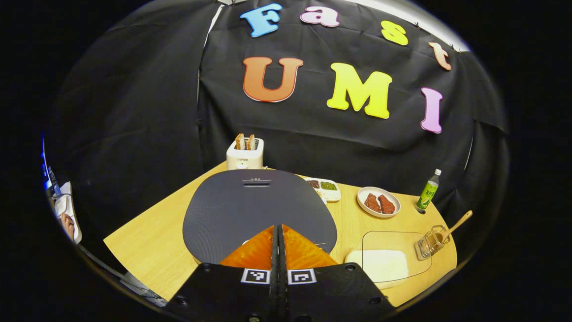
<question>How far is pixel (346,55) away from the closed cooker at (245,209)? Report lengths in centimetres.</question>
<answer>91.5</answer>
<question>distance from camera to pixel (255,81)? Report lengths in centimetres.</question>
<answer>72.7</answer>
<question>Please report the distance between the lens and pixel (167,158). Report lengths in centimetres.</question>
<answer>67.8</answer>
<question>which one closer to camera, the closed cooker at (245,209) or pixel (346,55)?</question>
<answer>closed cooker at (245,209)</answer>
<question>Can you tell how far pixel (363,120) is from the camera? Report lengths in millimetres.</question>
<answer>729</answer>
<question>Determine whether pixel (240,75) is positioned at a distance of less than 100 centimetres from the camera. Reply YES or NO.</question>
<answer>YES.</answer>
